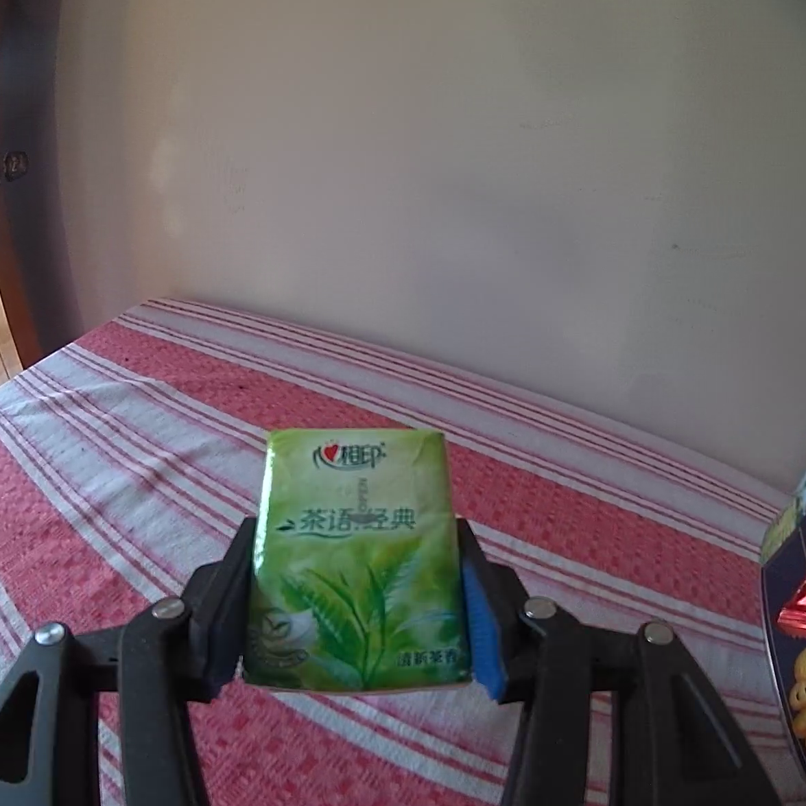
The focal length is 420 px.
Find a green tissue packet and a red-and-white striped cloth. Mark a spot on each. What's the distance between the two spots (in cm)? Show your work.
Green tissue packet: at (356, 558), depth ≈ 9.5 cm
Red-and-white striped cloth: at (57, 502), depth ≈ 18.5 cm
Offset in the image plane ≈ 16.4 cm
Depth offset = 18.5 - 9.5 = 9.0 cm
Straight-line distance = √(offset in the image plane² + depth offset²) = √(16.4² + 9.0²) = 18.7 cm
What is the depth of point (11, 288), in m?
0.439
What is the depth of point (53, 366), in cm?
30.2
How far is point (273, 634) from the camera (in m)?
0.086
